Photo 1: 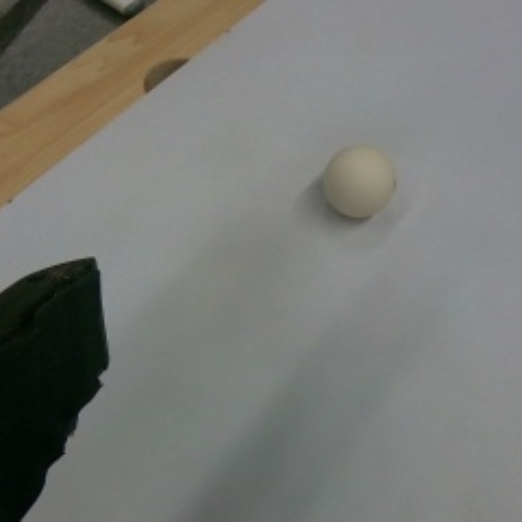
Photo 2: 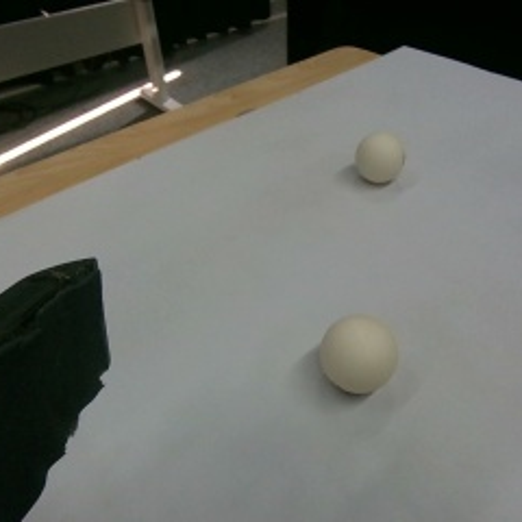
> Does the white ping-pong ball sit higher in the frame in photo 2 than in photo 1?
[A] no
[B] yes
A
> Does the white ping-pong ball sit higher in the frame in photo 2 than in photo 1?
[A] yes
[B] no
B
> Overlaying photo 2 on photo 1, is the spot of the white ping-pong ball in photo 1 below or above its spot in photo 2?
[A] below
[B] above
B
